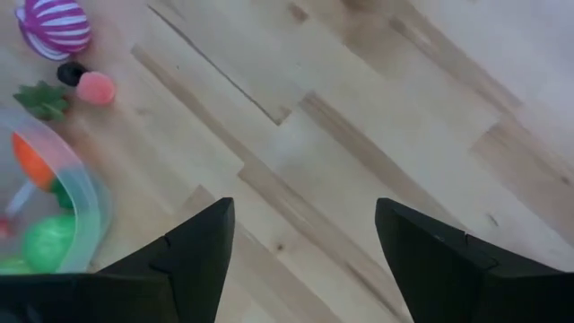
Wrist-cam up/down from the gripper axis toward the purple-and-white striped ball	up
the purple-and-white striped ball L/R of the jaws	left
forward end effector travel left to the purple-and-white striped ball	0.169 m
